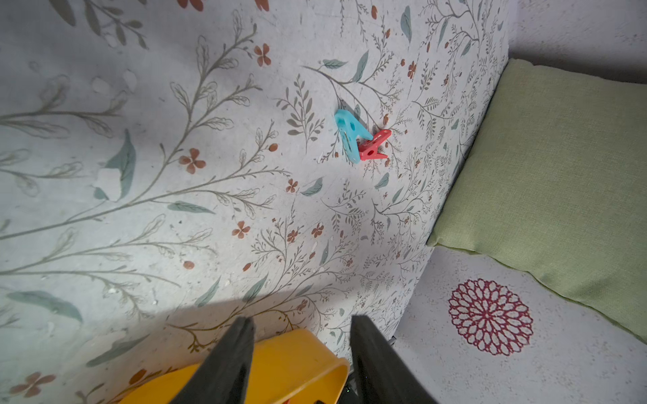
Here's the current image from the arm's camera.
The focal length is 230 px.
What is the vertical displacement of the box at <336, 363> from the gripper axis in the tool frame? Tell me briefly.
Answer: Estimate: 158 millimetres down.
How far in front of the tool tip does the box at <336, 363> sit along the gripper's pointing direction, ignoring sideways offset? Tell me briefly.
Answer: The box at <336, 363>: 74 millimetres.
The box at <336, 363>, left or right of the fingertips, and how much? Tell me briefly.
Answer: Looks like 29 millimetres to the right.
